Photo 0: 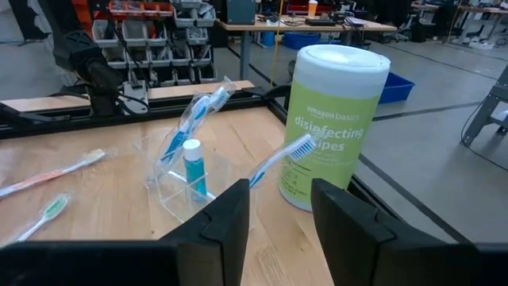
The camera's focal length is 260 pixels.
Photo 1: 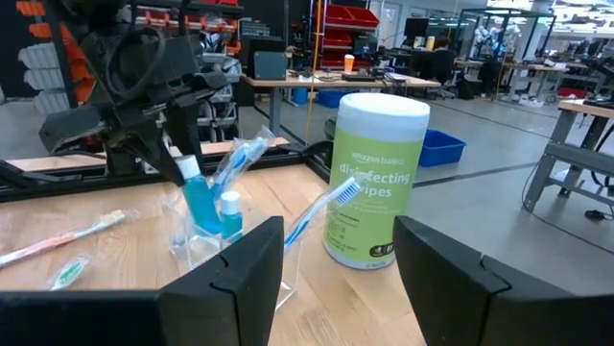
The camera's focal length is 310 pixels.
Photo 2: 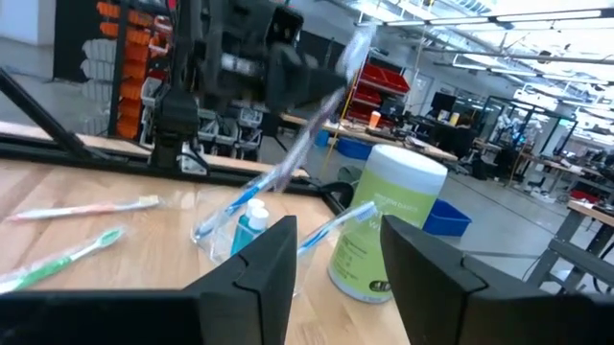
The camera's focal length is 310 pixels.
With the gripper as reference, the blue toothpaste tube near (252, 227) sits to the left.
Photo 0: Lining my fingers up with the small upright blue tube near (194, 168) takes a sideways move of 9 centimetres to the left.
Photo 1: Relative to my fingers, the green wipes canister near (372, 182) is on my right.
